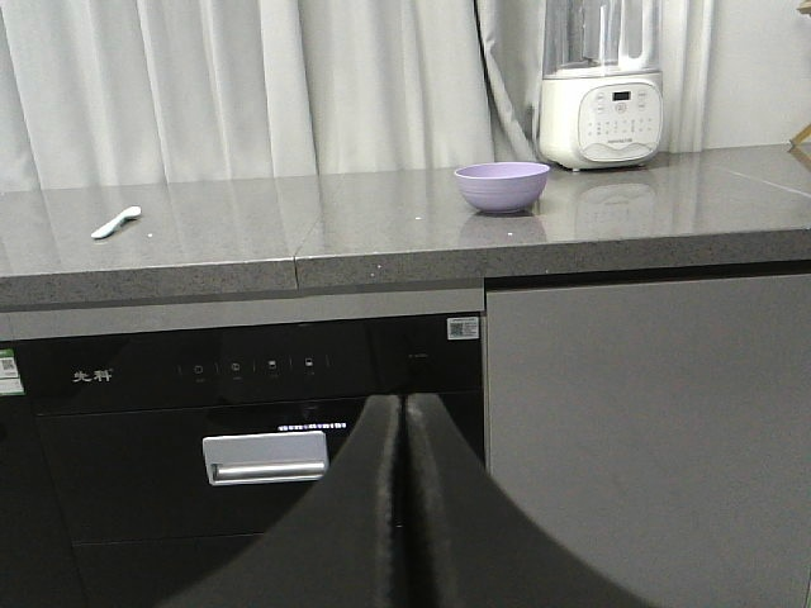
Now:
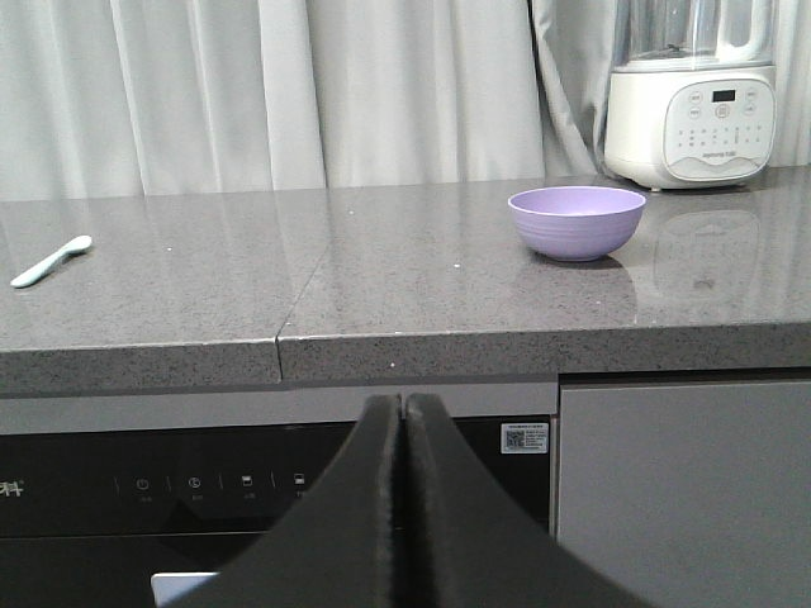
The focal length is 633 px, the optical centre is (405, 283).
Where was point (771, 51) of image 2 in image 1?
[658, 61]
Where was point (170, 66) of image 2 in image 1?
[189, 76]
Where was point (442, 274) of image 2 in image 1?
[407, 223]
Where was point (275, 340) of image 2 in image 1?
[293, 259]
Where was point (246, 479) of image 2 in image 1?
[271, 363]
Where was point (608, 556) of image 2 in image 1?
[524, 413]
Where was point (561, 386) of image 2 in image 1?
[486, 291]
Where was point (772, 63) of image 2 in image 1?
[659, 71]
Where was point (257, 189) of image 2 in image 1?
[261, 176]
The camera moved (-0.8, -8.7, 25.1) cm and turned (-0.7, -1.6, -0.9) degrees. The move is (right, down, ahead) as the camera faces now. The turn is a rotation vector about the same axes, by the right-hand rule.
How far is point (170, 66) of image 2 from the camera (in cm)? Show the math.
In image 1: (189, 76)
Lens distortion: small
Corrected for the turn = (189, 76) rotated by (0.7, 1.6, 0.9) degrees = (211, 66)
Parallax in x = 211 − 170 = 41 px
Pixels from centre = 211 − 405 = -194 px
Depth = (focal length × move right − pixels from centre × move ahead) ÷ parallax = (633 × (-0.8) − (-194) × 25.1) ÷ 41 = (-506.4 − (-4869.4)) ÷ 41 = 4363 ÷ 41 = 106.4 cm
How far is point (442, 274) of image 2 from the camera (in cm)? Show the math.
In image 1: (407, 223)
Lens distortion: small
Corrected for the turn = (407, 223) rotated by (0.7, 1.6, 0.9) degrees = (426, 215)
Parallax in y = 215 − 274 = -59 px
Pixels from centre = 215 − 283 = -68 px
Depth = (focal length × move down − pixels from centre × move ahead) ÷ parallax = (633 × (-8.7) − (-68) × 25.1) ÷ (-59) = (-5507.1 − (-1706.8)) ÷ (-59) = -3800.3 ÷ (-59) = 64.4 cm
